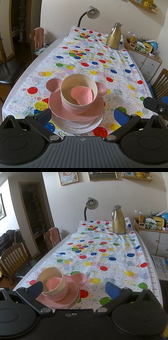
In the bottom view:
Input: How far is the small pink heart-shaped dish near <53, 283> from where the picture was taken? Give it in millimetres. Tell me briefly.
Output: Somewhere near 351 millimetres.
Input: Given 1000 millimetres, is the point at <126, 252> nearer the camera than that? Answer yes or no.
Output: Yes
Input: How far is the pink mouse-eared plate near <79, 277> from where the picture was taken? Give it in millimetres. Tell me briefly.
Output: 418 millimetres.
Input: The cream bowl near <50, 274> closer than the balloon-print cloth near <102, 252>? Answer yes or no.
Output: Yes
